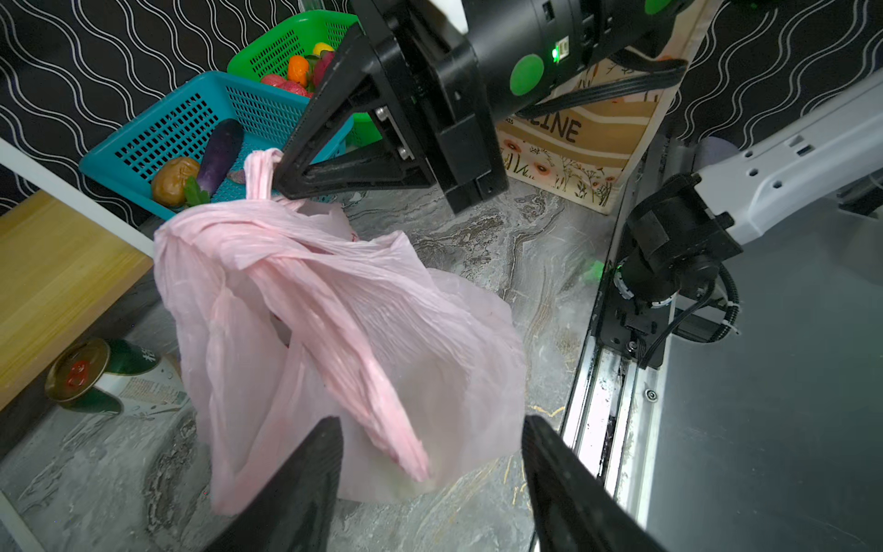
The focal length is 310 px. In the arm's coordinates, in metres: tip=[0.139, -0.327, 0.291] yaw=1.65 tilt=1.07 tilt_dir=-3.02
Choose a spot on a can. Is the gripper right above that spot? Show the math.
Can: at (108, 376)
Where the gripper would land: (432, 439)
Error right in the picture ~ -0.316 m
Error up in the picture ~ 0.067 m
Picture right, in the arm's axes = (cos(yaw), sin(yaw)) = (cos(1.65), sin(1.65)) = (-0.079, 0.997)
Picture up, in the arm's axes = (-sin(yaw), cos(yaw)) = (-0.997, -0.079)
Move = error right * picture right + error up * picture up = -0.316 * (-0.079, 0.997) + 0.067 * (-0.997, -0.079) = (-0.042, -0.320) m
New position = tip + move = (0.139, -0.327) + (-0.042, -0.320) = (0.097, -0.647) m
Distance to move = sqrt((-0.042)**2 + (-0.320)**2) = 0.323 m
Lined up (within 0.02 m)? 0.323 >= 0.02, so no
